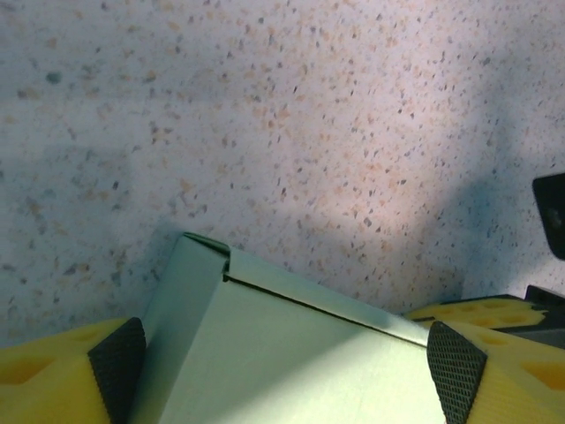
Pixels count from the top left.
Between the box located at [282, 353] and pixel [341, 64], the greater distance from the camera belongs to pixel [341, 64].
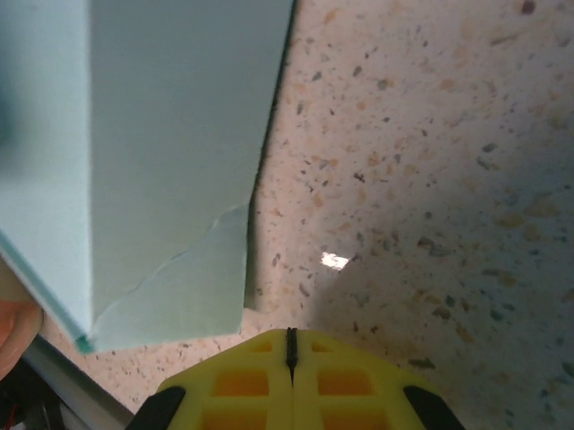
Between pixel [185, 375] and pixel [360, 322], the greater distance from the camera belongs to pixel [360, 322].
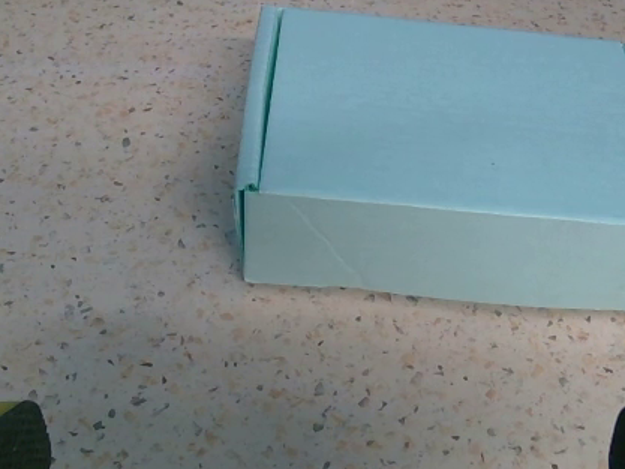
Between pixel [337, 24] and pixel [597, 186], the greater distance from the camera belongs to pixel [337, 24].
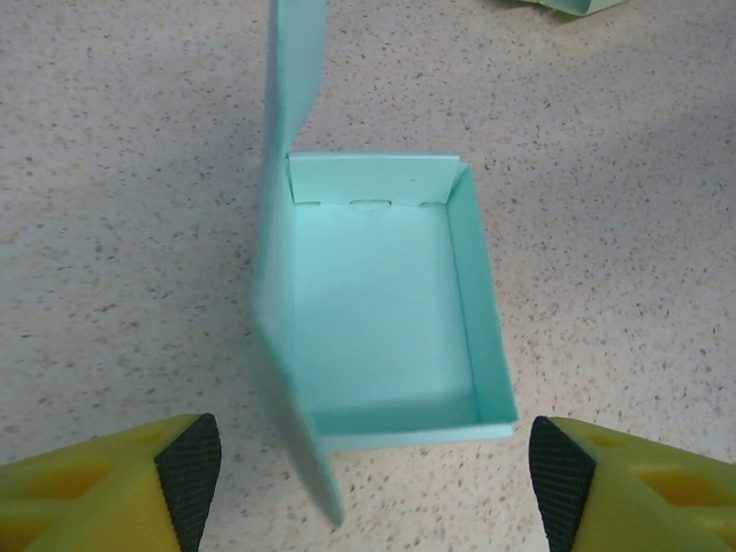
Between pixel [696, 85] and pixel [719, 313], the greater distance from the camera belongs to pixel [696, 85].
